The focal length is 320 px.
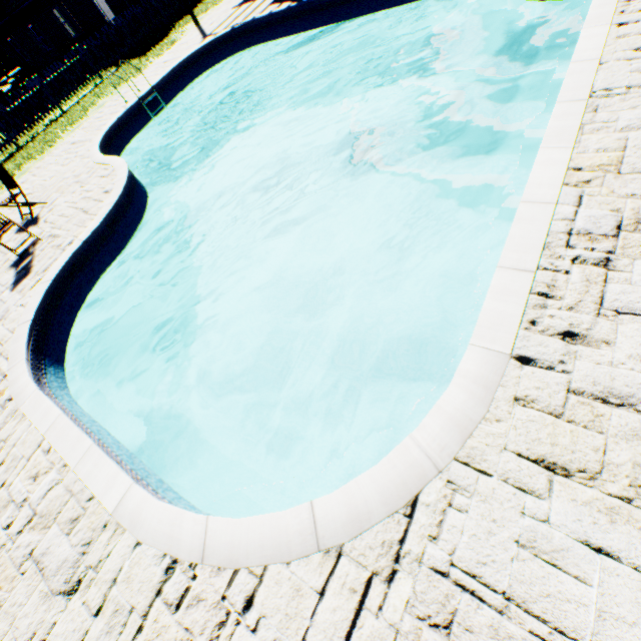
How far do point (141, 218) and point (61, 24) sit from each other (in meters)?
27.3

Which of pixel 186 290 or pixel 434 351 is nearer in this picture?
pixel 434 351

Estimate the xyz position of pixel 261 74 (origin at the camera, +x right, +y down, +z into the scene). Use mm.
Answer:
(-2301, -9656, 12586)

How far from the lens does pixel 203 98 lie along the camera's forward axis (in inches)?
499

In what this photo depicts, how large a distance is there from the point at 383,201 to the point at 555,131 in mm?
4423

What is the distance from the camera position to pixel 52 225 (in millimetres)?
7500

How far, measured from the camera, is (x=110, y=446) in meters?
3.88

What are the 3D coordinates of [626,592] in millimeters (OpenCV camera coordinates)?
(1616, 1436, 1692)

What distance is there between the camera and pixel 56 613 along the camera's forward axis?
2688 millimetres

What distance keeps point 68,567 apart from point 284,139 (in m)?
11.9

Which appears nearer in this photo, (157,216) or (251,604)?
(251,604)

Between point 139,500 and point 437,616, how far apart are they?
8.39 feet

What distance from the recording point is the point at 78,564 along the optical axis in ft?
9.35

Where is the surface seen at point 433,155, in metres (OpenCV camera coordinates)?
(2.67, -3.91, 7.60)

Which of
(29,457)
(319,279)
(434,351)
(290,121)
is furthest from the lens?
(290,121)

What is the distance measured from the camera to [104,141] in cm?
1003

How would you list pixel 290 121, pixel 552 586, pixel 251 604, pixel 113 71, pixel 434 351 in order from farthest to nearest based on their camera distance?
pixel 113 71 > pixel 290 121 > pixel 434 351 > pixel 251 604 > pixel 552 586

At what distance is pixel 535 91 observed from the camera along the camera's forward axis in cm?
643

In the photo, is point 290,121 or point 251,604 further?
point 290,121

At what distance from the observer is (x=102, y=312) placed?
22.3 feet

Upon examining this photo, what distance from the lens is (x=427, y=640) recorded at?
6.08 feet

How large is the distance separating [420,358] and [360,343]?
111 centimetres

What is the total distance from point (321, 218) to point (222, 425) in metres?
5.39
